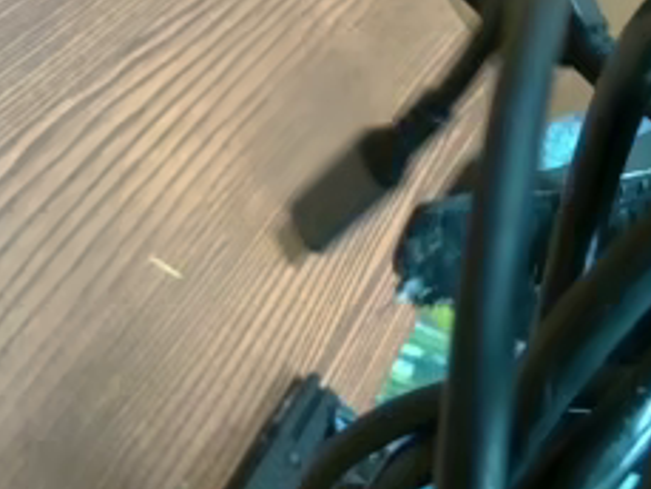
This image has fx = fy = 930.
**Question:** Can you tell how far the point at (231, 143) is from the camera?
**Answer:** Around 59 cm.

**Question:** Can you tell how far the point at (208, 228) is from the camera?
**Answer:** Around 56 cm.

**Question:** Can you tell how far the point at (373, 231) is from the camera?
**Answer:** Around 66 cm.

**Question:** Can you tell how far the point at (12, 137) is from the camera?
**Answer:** Around 50 cm.

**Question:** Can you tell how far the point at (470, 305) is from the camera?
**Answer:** Around 8 cm.

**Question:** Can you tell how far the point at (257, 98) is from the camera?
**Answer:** Around 62 cm.

